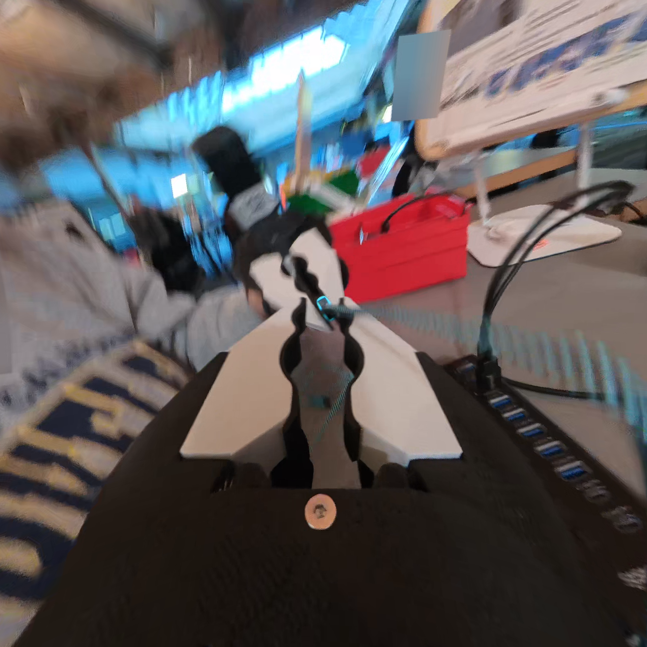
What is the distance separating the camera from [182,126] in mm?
4636

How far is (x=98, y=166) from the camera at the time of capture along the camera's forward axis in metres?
4.684

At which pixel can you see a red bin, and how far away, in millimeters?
(402, 252), 380 millimeters

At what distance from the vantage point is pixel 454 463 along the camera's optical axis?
0.062 meters

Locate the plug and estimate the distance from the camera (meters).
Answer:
[324,304], 0.158 meters

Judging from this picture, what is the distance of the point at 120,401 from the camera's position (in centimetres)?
25.7

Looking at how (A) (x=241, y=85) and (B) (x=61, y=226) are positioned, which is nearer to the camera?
(B) (x=61, y=226)

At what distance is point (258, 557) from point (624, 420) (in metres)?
0.255

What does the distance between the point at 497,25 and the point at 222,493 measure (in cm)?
59.1

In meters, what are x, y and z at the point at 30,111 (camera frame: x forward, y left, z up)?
(3.850, 4.151, 3.009)

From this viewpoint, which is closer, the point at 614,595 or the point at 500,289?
the point at 614,595

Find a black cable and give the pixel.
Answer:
[490,367]

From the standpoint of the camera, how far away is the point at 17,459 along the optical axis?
192 millimetres

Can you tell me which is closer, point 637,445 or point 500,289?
point 637,445

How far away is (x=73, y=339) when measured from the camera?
26.5cm

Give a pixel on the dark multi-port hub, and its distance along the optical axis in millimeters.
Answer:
[546,448], 164 millimeters

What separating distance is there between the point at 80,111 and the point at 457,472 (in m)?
6.642

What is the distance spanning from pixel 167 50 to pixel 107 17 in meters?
0.990

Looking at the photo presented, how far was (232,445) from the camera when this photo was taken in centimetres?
6.6

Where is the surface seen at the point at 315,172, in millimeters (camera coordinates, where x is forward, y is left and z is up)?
(1067, 32, 596)

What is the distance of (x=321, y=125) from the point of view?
4819 millimetres
